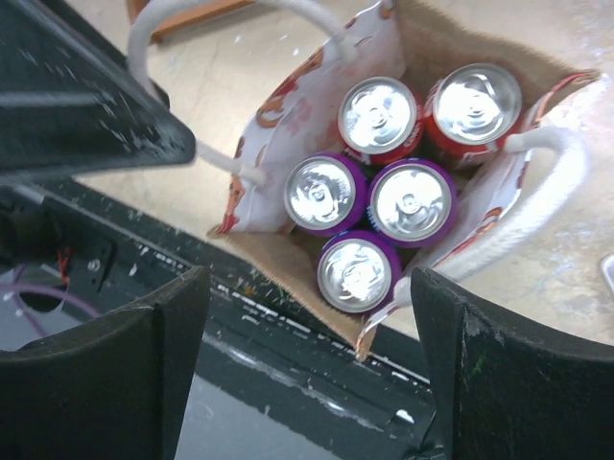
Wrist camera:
Determine the physical width of the purple can near (359, 265). Give it in m. Leave out the unit.

0.062

How broad is the red can near (380, 112), in m? Leave out the unit.

0.059

